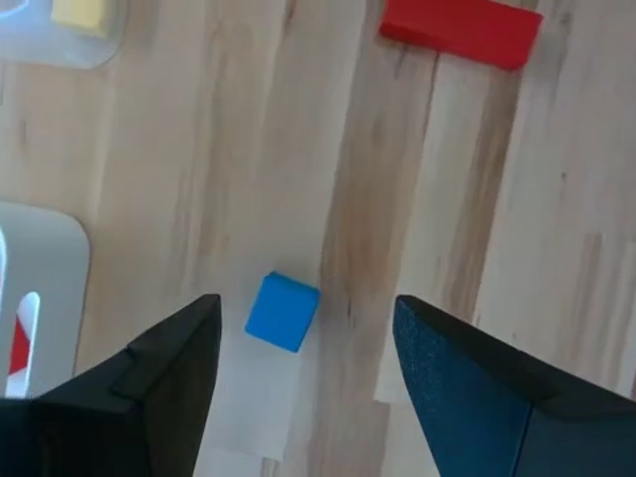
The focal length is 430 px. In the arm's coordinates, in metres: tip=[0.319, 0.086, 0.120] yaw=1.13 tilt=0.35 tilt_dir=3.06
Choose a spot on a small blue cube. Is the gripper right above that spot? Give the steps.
Small blue cube: at (289, 298)
Spot straight below the gripper: (325, 271)
Offset right in the picture ≈ -0.018 m
Offset up in the picture ≈ -0.011 m
Picture right, in the arm's axes = (cos(yaw), sin(yaw)) = (cos(1.13), sin(1.13)) = (0.427, 0.904)
Picture up, in the arm's axes = (-sin(yaw), cos(yaw)) = (-0.904, 0.427)
Move = offset right × picture right + offset up × picture up = -0.018 × (0.427, 0.904) + (-0.011) × (-0.904, 0.427) = (0.002, -0.021) m
Goal = tip + move = (0.319, 0.086) + (0.002, -0.021) = (0.321, 0.065) m
Distance to move = √(0.002² + (-0.021)²) = 0.021 m
Lined up (within 0.02 m)? 0.021 ≥ 0.02, so no
